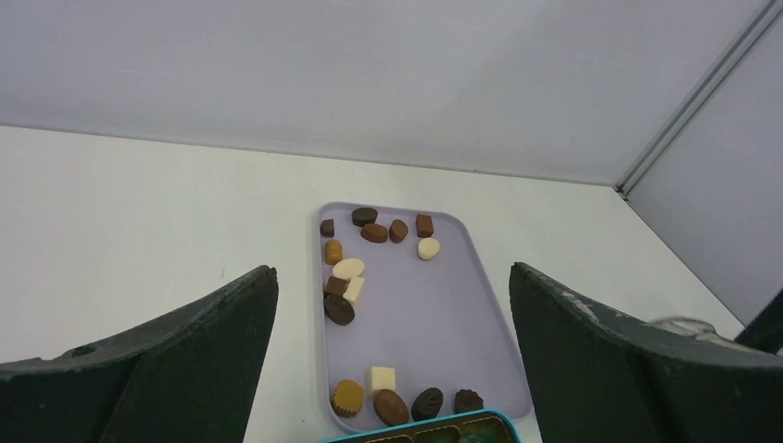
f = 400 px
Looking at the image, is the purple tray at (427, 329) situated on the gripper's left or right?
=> Right
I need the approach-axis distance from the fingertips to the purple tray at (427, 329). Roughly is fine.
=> 11 centimetres
